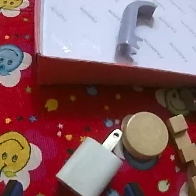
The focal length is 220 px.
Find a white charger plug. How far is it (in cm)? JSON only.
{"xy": [89, 169], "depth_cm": 11.3}
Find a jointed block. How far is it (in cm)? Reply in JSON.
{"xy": [193, 167], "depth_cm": 13.0}
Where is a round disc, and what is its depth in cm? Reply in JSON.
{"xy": [145, 131], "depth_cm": 13.5}
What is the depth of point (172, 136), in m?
0.145
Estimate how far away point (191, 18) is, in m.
0.193
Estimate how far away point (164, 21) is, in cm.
18.5
